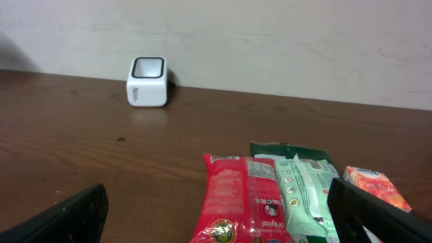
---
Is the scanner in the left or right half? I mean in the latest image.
left

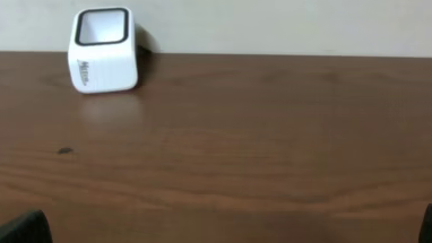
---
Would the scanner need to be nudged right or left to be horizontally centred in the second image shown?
right

